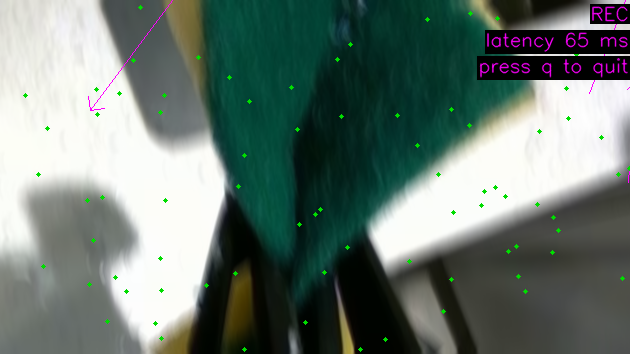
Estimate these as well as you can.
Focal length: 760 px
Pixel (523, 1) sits 70.3cm from the camera.
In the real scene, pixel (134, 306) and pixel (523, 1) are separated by 48.4cm, point to point.
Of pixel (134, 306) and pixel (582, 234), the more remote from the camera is pixel (582, 234).
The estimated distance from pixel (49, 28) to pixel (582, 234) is 72.3cm.
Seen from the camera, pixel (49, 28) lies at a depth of 37.6cm.
